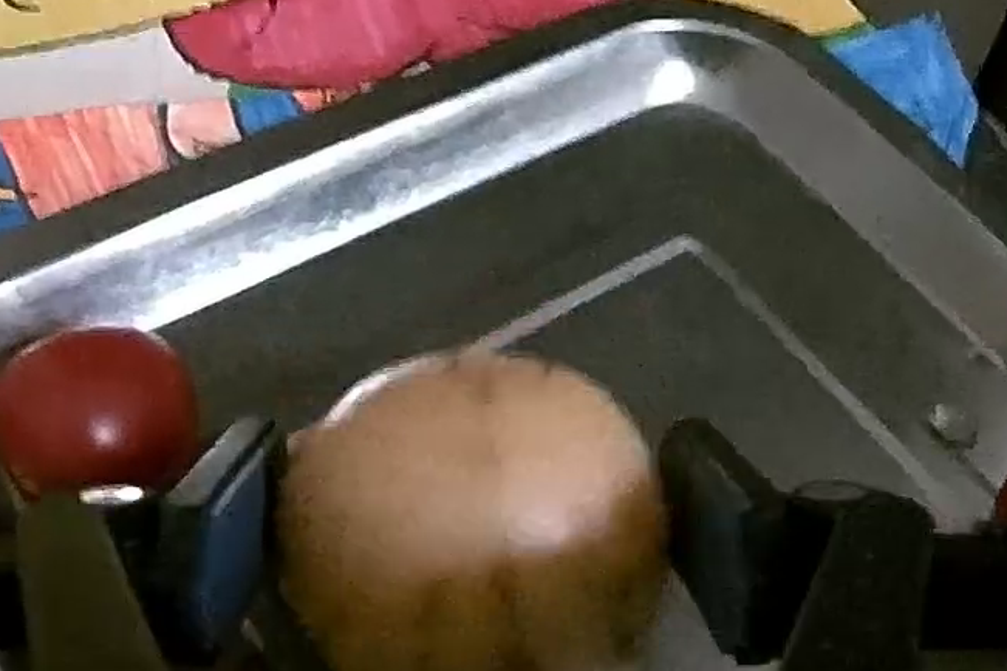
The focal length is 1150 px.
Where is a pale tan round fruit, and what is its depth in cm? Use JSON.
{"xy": [474, 527], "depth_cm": 12.1}
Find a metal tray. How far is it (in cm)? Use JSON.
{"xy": [672, 200], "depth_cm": 22.8}
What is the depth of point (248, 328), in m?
0.196
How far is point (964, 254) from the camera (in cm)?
21.3
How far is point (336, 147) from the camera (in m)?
0.213
